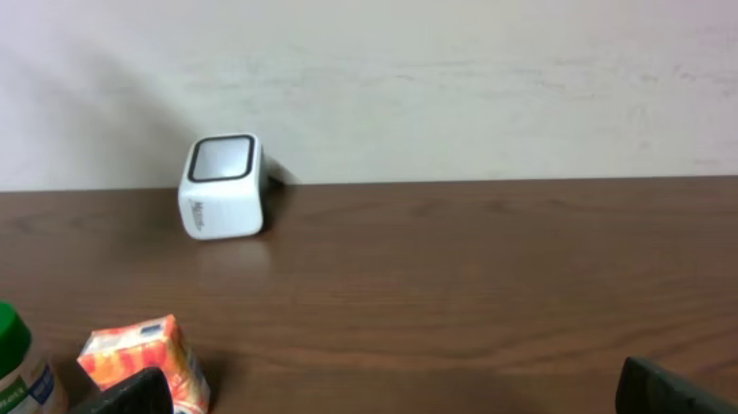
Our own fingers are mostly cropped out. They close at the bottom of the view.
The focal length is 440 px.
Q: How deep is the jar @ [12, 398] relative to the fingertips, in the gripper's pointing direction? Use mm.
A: 125 millimetres
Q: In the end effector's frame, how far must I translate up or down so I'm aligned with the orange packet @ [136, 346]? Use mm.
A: down: 90 millimetres
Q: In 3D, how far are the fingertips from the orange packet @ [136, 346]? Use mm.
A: 217 millimetres
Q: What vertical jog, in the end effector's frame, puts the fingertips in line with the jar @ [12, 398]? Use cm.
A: down: 12.2 centimetres
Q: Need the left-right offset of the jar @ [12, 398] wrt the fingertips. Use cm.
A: left: 22.5 centimetres
